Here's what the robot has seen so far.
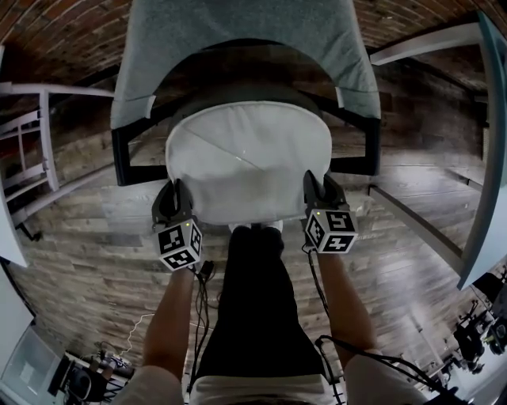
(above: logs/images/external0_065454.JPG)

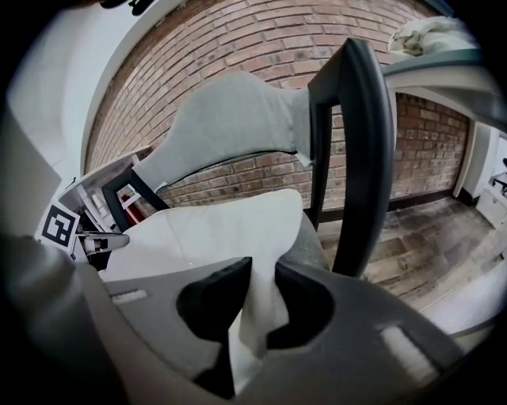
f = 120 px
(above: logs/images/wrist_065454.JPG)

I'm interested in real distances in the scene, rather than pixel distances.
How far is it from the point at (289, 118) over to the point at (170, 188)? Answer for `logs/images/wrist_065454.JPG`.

898 millimeters.

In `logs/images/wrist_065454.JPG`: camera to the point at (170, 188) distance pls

764 millimeters.

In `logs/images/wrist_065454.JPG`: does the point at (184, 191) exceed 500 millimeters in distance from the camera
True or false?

True.

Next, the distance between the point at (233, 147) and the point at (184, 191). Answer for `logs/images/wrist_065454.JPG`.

610 millimeters.

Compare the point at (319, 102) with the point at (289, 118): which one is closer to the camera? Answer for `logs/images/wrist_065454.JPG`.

The point at (319, 102).

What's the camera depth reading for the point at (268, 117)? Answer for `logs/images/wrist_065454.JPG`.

235 millimeters.

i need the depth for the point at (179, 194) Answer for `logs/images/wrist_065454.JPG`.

785 millimeters.

